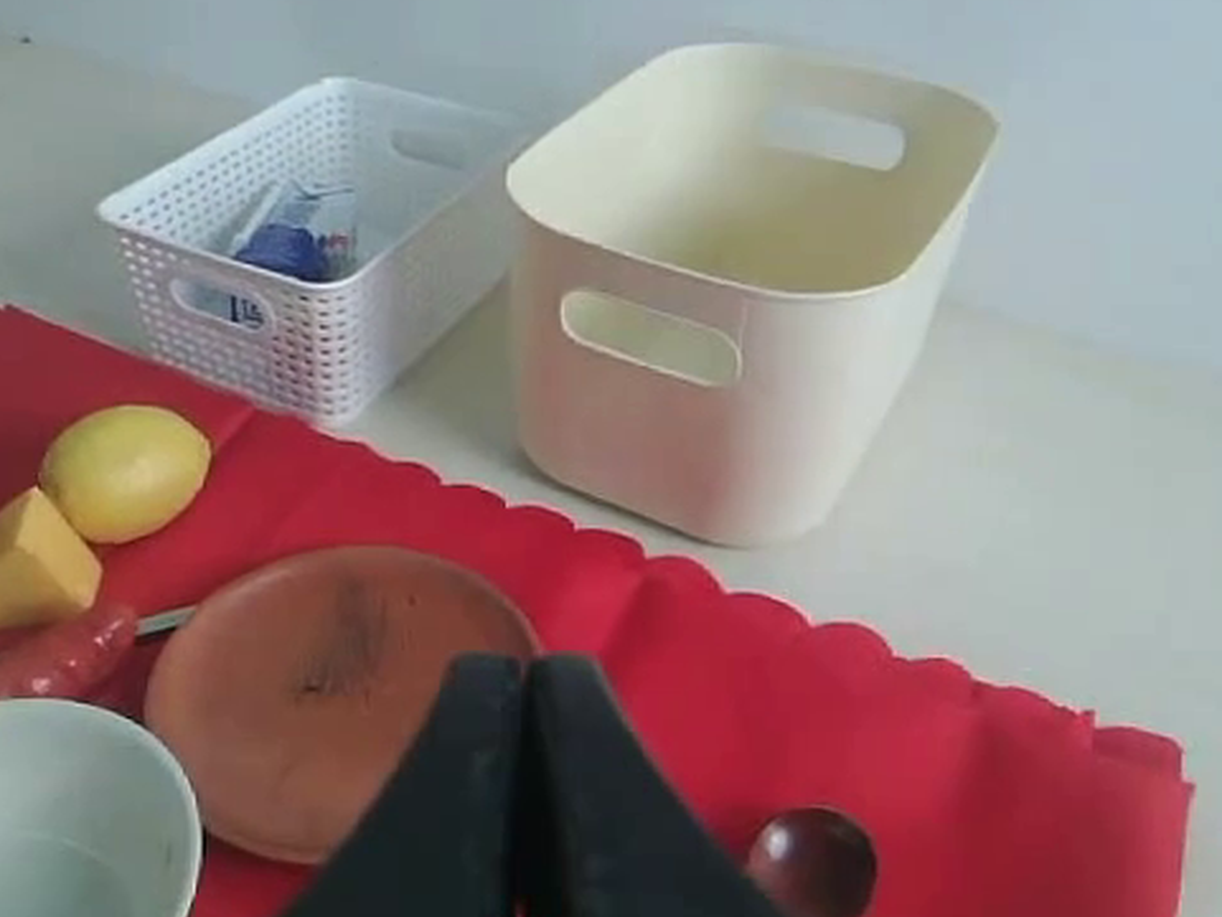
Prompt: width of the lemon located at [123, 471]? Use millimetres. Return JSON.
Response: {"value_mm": 65}

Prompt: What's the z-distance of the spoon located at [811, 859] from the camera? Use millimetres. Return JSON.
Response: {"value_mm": 424}

